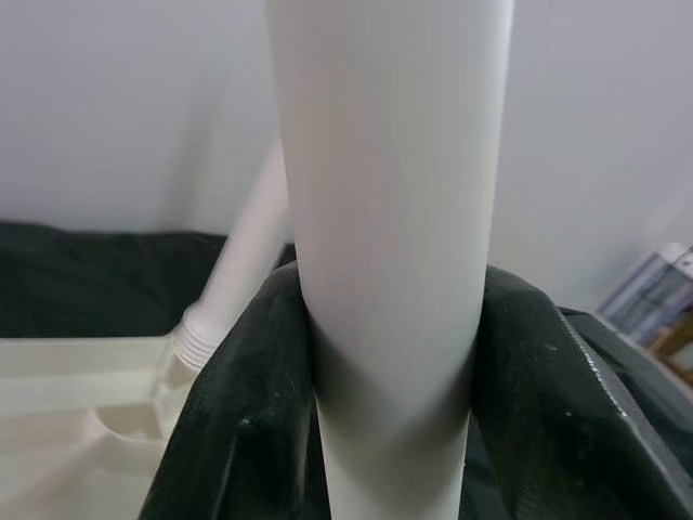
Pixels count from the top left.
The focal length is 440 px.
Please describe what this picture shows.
Two dark gripper fingers are positioned on either side of a smooth white tube, with another white tube, a cream-coloured moulded container and dark fabric behind it against a pale wall.
Depth estimate for the tube @ (390, 216), please. Answer in cm.
6.0 cm.
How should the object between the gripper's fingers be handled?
Hold it evenly from both sides with moderate pressure so that it neither slips nor is crushed.
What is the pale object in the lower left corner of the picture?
A cream-coloured moulded tray or container
